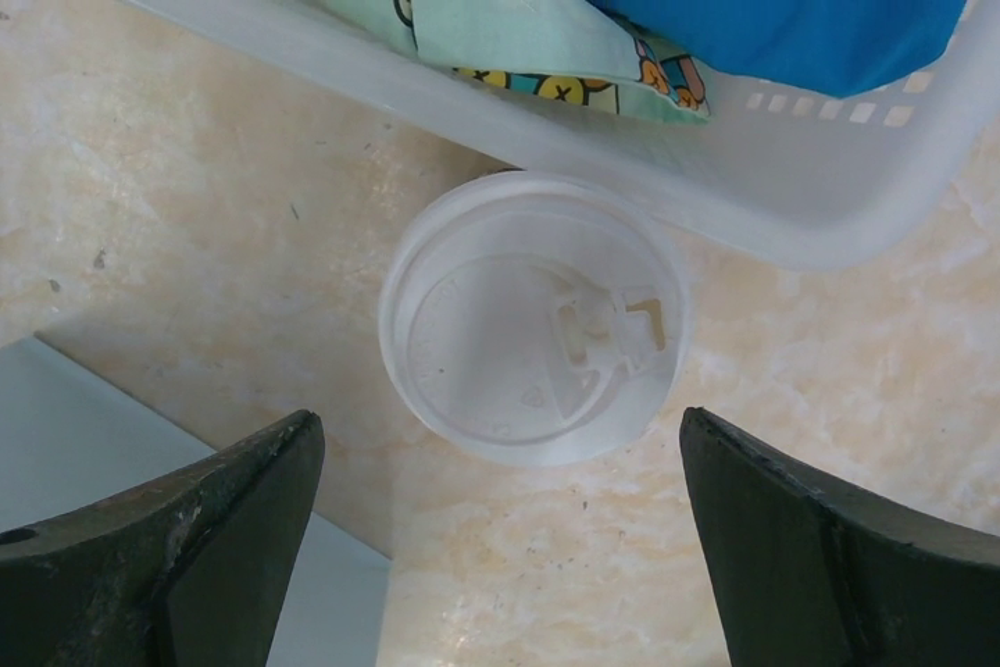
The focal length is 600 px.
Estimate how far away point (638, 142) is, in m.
0.187
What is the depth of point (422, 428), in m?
0.305
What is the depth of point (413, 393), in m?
0.173
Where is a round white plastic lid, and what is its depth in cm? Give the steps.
Pixel: (535, 318)
Endpoints: (392, 267), (677, 373)
Apparent size = √((677 - 392)² + (373 - 267)²) = 304 px
True size ≈ 8.2 cm
Depth = focal length × true size / apparent size = 600 × 8.2 / 304 = 16.2 cm
